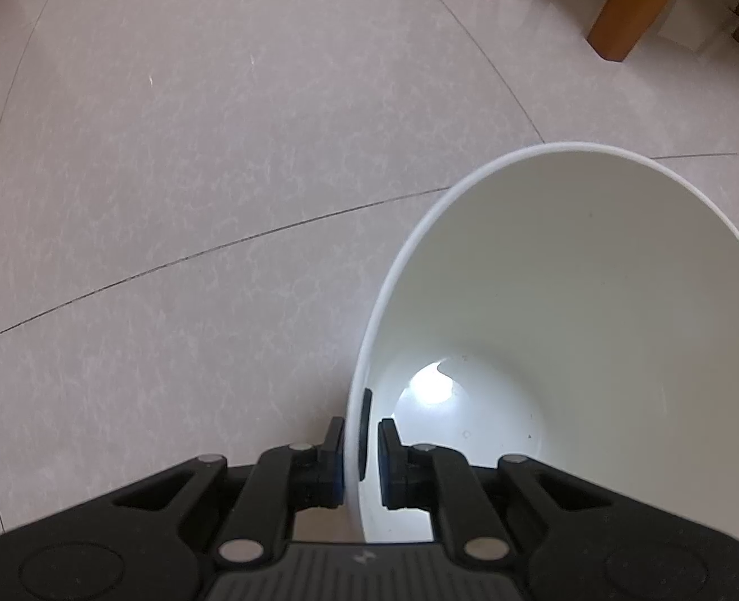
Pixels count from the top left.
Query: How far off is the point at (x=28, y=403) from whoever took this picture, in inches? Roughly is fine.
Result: 13 inches
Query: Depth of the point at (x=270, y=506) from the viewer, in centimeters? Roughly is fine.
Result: 7 centimeters
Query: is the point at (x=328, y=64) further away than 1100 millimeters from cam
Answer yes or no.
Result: no
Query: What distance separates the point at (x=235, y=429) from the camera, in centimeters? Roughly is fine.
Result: 36 centimeters
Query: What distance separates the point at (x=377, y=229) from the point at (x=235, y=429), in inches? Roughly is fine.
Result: 10 inches
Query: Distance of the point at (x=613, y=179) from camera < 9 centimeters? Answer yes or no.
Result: no
